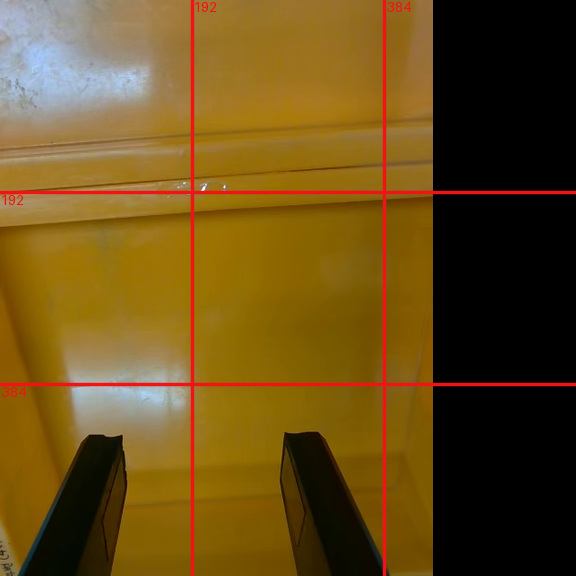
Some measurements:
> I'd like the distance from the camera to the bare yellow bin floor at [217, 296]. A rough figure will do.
25 cm
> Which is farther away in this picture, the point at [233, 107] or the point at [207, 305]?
The point at [207, 305]
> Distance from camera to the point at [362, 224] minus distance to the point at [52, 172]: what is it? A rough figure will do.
8 cm
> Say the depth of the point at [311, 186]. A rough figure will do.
16 cm
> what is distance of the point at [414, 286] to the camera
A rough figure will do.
25 cm
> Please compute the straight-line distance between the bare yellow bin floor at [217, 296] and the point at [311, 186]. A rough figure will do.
11 cm
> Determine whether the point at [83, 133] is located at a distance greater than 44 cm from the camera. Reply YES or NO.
NO
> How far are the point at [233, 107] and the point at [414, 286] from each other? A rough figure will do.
17 cm
